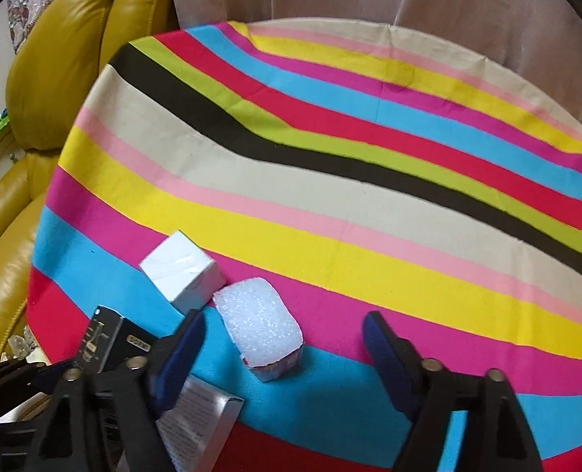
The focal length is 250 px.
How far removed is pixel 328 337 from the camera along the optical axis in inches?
5.85

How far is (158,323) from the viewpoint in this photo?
15.4 cm

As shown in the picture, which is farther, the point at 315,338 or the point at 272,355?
the point at 315,338

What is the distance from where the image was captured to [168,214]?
221mm

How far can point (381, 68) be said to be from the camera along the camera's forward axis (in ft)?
1.085

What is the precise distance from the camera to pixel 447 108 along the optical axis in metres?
0.312

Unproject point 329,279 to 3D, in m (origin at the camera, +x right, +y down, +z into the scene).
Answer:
(0.028, 0.031, 0.176)

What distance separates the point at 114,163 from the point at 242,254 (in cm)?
18.1

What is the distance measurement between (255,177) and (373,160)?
5.39 inches

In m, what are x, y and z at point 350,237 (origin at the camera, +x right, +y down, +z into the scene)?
(0.049, 0.001, 0.200)

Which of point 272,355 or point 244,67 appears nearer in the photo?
point 272,355

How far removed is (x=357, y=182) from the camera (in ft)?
0.801

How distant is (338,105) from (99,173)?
1.096ft

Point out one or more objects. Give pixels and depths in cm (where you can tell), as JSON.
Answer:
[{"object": "white printed box", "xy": [203, 430], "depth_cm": 8.4}, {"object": "cloth", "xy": [368, 148], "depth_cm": 28.7}, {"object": "yellow leather sofa", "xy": [57, 67]}, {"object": "small white cube box", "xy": [182, 270], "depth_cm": 14.4}]

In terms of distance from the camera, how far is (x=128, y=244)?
0.202m

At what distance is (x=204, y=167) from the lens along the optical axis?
0.257 metres

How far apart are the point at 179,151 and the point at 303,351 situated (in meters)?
0.239

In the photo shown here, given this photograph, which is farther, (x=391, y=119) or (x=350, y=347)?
(x=391, y=119)
